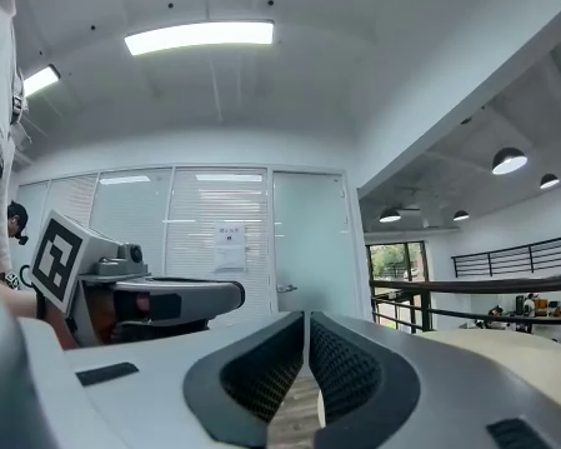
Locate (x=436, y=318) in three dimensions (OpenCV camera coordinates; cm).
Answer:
(527.6, 333.1, 476.4)

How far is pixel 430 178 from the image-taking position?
4239mm

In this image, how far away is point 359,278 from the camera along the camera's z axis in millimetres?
1953

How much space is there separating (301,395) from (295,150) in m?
2.697

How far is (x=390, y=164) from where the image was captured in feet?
5.304

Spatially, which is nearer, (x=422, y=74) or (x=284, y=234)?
(x=422, y=74)

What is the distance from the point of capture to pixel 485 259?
401.9cm

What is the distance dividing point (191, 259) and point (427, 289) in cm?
221.3

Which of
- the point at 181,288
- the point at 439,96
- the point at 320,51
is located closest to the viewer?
the point at 181,288

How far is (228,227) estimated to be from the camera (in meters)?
1.984

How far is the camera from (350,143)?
2.358 metres

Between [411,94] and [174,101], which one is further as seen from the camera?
[174,101]

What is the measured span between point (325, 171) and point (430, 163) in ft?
11.662

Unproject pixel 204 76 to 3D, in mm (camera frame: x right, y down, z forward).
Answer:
(-1093, -1958, 2129)

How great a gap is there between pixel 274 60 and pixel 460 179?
19.019 ft

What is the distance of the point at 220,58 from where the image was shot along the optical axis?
190.9cm

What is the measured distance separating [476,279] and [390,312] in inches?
139.20

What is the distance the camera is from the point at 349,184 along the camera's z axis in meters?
2.223

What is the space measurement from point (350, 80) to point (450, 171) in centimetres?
408.4

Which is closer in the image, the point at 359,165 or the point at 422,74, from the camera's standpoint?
the point at 422,74

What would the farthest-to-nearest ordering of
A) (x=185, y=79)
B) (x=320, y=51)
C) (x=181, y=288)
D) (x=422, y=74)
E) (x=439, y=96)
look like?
(x=185, y=79)
(x=320, y=51)
(x=422, y=74)
(x=439, y=96)
(x=181, y=288)

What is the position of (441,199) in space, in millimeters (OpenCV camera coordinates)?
(4347, -697, 3984)

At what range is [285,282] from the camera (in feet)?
6.458
